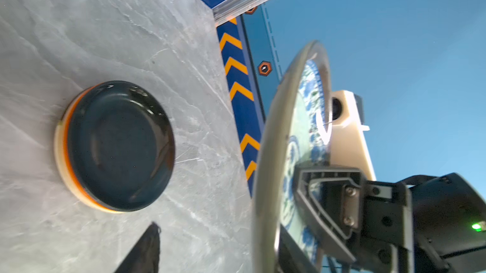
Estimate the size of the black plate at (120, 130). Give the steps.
True size: about 14.4 cm
Opposite edges: (121, 81), (121, 210)
Apparent size = 210 - 81 = 129 px
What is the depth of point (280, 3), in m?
0.647
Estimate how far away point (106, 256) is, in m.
0.248
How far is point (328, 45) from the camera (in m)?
0.584
